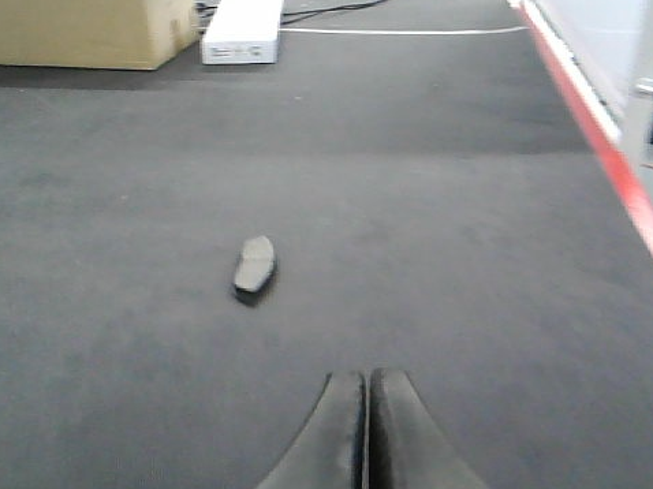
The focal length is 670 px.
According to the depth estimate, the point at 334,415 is 105 millimetres from the camera.
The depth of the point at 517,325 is 580 millimetres.
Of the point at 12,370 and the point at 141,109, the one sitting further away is the point at 141,109.
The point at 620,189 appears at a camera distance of 807 millimetres.
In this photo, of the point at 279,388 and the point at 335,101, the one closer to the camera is the point at 279,388.
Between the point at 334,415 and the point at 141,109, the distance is 1085 millimetres.
